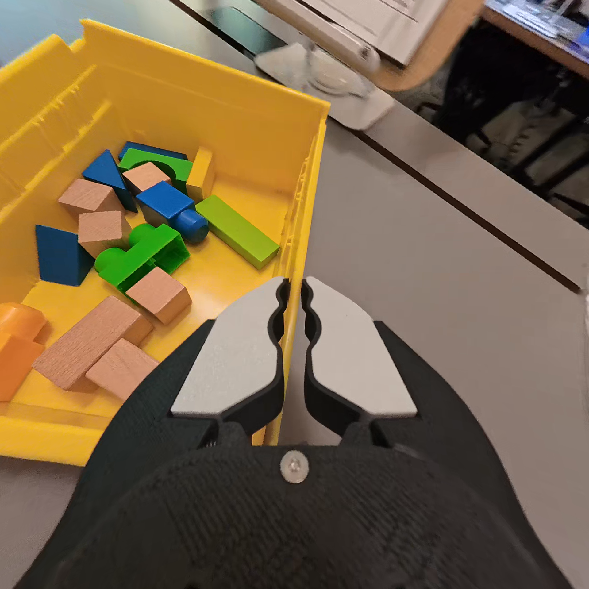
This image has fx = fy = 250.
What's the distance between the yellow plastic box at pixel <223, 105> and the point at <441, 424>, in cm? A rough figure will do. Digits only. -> 29
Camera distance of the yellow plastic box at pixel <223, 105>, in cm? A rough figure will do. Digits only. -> 23
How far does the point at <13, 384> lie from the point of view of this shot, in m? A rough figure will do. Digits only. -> 0.16
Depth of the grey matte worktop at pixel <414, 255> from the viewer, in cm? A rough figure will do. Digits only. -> 31
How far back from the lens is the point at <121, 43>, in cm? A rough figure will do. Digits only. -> 20
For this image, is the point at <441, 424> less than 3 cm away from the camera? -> nope
